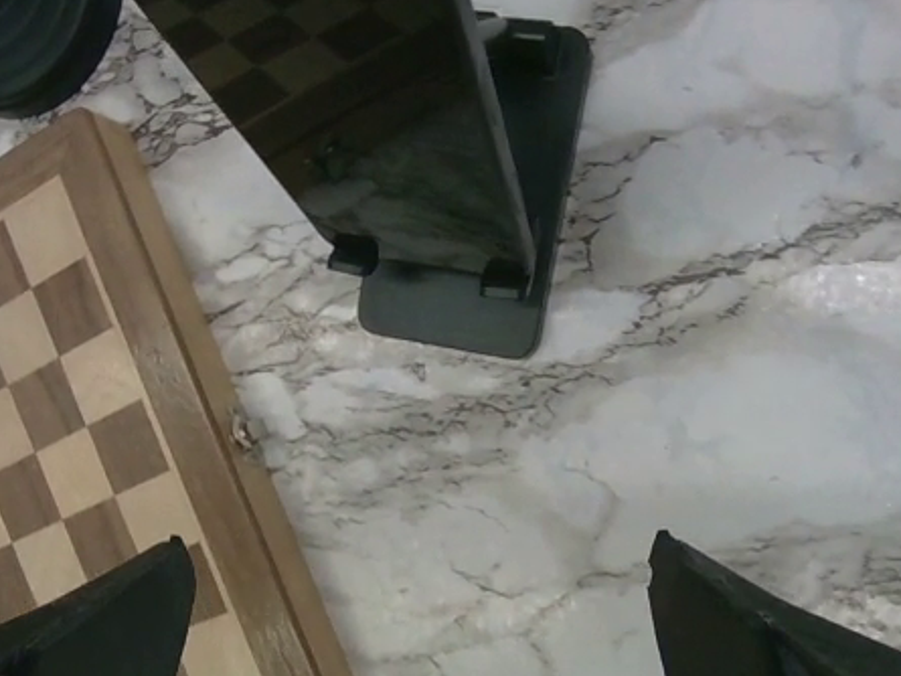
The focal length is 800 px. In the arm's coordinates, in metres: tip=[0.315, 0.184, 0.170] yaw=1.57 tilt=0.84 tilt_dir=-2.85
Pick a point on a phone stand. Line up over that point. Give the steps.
Phone stand: at (497, 294)
Going straight down, the gripper lands at: (562, 479)
Gap right in the picture ≈ -0.013 m
Gap up in the picture ≈ 0.063 m
Picture right, in the arm's axes = (cos(yaw), sin(yaw)) = (cos(1.57), sin(1.57)) = (0.001, 1.000)
Picture up, in the arm's axes = (-sin(yaw), cos(yaw)) = (-1.000, 0.001)
Move = gap right × picture right + gap up × picture up = -0.013 × (0.001, 1.000) + 0.063 × (-1.000, 0.001) = (-0.063, -0.013) m
New position = tip + move = (0.315, 0.184) + (-0.063, -0.013) = (0.252, 0.171) m
Distance to move = √((-0.063)² + (-0.013)²) = 0.064 m
Lined up before moving (within 0.02 m)? 0.064 ≥ 0.02, so no
